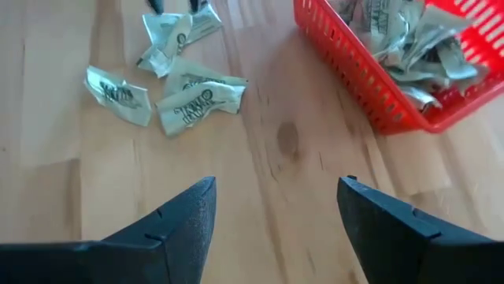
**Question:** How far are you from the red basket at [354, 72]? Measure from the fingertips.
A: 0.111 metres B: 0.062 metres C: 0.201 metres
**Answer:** A: 0.111 metres

